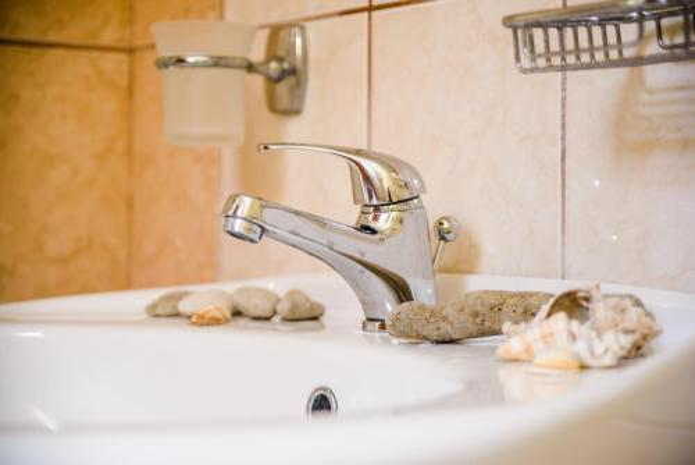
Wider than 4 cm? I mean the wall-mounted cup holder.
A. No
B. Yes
B
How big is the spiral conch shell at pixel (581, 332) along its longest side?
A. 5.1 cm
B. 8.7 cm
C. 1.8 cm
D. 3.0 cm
B
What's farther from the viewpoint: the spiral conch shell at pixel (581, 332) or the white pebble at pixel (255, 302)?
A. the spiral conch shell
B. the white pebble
B
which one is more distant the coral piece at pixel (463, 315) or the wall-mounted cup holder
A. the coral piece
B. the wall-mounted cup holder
B
